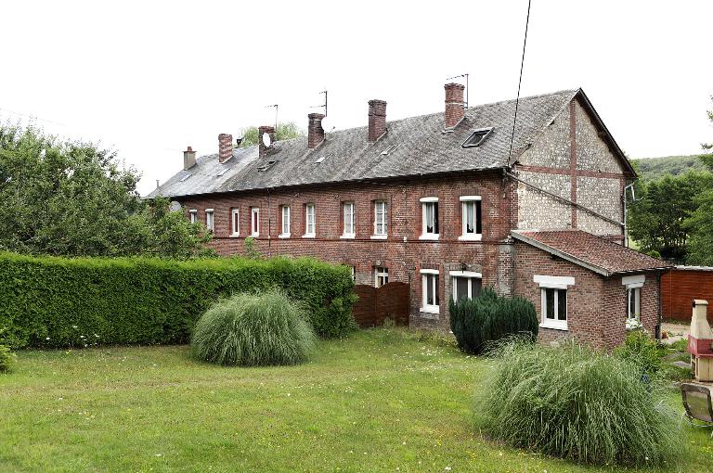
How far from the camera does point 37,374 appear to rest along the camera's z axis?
13.4m

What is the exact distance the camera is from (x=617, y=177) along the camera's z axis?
1030 inches

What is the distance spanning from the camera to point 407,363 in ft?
56.3

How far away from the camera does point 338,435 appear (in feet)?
30.0

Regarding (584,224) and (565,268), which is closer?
(565,268)

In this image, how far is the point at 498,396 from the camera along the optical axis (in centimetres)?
925

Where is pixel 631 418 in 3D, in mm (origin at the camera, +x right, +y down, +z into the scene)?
(3580, 2372, 8414)

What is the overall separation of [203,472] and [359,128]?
2671 cm

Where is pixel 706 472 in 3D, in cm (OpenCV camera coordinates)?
(452, 304, 834)

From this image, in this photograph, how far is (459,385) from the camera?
1308cm

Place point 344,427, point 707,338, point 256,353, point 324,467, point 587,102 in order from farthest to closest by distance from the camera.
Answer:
point 587,102, point 256,353, point 707,338, point 344,427, point 324,467

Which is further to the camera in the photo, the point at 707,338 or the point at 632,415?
the point at 707,338

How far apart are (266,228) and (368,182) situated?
839 cm

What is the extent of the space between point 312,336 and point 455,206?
8793 millimetres

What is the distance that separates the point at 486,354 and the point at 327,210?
13431 millimetres

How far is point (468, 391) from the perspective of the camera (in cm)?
1241

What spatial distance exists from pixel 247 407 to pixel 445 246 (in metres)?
14.4

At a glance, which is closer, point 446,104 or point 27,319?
point 27,319

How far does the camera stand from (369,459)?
812 cm

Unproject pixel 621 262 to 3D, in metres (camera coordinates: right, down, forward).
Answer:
(8.34, 0.80, 20.36)

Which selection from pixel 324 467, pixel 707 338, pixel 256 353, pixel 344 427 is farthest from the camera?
pixel 256 353

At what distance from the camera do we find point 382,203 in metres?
26.6

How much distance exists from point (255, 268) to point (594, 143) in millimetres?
14144
